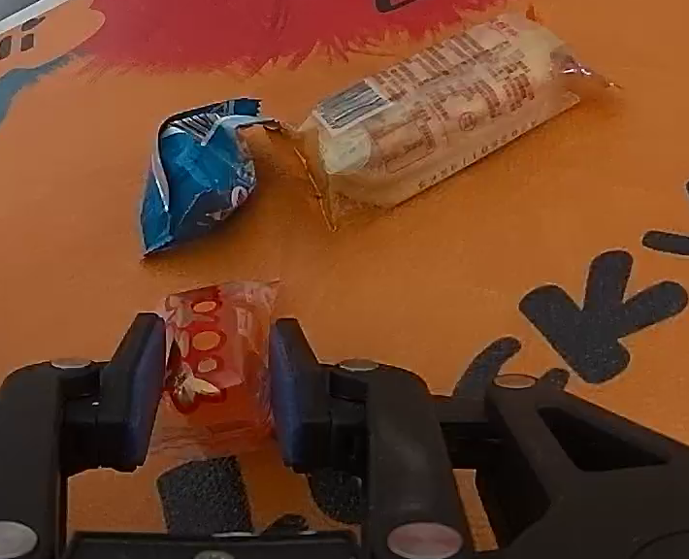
Along the camera's viewing axis, the point at (49, 122) is 30.2 cm out.
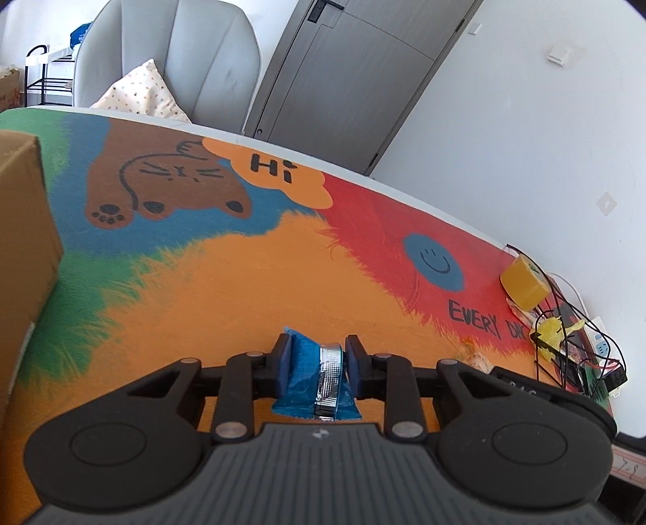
Along the camera's viewing axis, the point at (81, 249) is 15.6 cm out.
